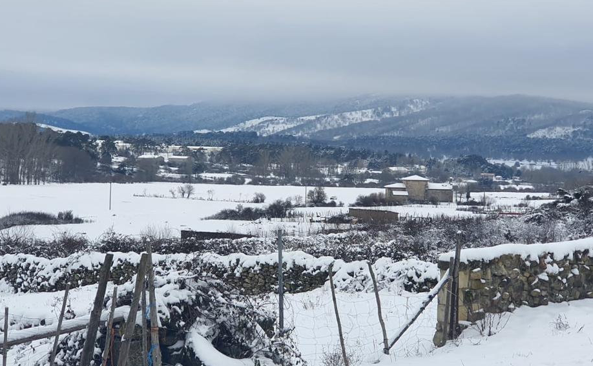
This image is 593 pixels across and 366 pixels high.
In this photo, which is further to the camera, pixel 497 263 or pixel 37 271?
pixel 37 271

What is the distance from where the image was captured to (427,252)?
73.9ft

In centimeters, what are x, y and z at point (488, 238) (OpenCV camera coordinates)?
(947, 274, 3005)

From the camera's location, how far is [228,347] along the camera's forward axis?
28.2 ft

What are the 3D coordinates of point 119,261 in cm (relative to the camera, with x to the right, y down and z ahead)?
(-631, 281, 2165)

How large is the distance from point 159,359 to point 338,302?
734 centimetres

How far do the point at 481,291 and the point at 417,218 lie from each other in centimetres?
2946

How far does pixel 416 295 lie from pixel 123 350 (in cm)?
983

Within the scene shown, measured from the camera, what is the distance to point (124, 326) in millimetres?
8120

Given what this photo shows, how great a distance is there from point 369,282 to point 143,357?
33.7 feet

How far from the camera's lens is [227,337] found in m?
8.62

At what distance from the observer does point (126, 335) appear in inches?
279

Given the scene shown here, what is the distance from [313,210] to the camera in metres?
56.9

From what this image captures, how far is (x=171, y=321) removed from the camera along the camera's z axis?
8.23 meters

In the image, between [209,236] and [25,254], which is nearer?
[25,254]

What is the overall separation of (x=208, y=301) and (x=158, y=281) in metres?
0.79

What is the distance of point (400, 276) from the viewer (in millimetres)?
17578

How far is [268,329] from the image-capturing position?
9.40m

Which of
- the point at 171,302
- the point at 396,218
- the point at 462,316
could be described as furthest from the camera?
the point at 396,218

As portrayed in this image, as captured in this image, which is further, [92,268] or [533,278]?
[92,268]

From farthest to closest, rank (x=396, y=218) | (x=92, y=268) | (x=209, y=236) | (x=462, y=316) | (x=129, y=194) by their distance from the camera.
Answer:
1. (x=129, y=194)
2. (x=396, y=218)
3. (x=209, y=236)
4. (x=92, y=268)
5. (x=462, y=316)

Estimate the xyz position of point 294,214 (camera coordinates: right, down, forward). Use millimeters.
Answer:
(-131, 2610, 50439)

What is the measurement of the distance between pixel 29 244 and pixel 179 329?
23.7m
